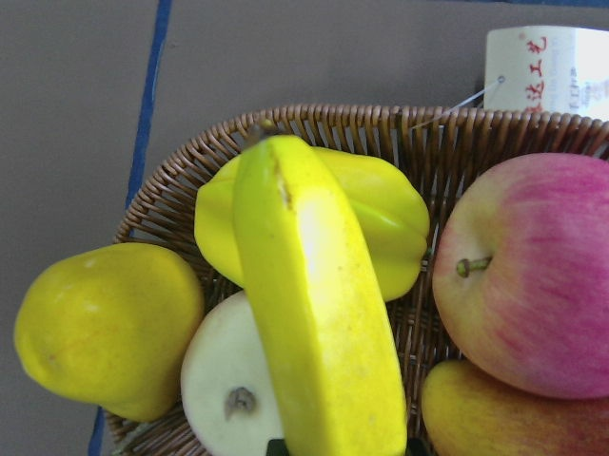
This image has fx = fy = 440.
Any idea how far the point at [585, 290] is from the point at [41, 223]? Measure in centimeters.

32.2 cm

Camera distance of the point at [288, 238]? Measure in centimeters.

9.9 cm

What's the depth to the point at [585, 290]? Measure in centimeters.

12.3 cm

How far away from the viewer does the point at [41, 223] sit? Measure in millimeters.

307 mm

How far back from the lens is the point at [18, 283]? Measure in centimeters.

31.6 cm

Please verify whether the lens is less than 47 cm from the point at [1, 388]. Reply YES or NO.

YES

